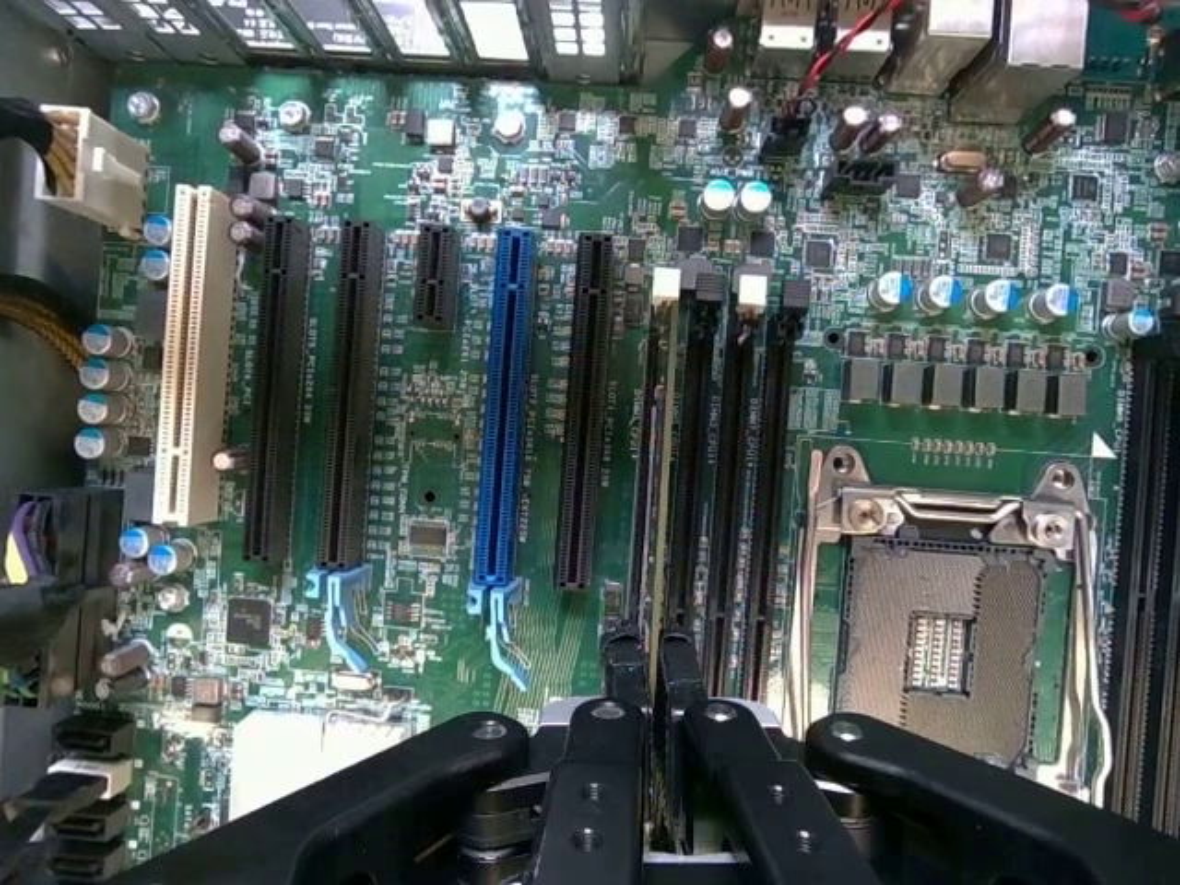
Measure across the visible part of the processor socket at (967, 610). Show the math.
Physical span ~ 7.6 cm
Edge pixels: (795, 580), (1095, 633)
Span in the image = sqrt((1095 - 795)**2 + (633 - 580)**2) = 305 px
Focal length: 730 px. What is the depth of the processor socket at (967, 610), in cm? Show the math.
Depth = focal length * physical span / span in the image = 730 * 7.6 / 305 = 18.2 cm
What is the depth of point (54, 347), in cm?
18.8
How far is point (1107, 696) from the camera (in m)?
0.184
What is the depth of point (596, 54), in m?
0.177
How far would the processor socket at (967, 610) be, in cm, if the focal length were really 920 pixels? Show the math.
Depth = focal length * physical span / span in the image = 920 * 7.6 / 305 = 22.9 cm
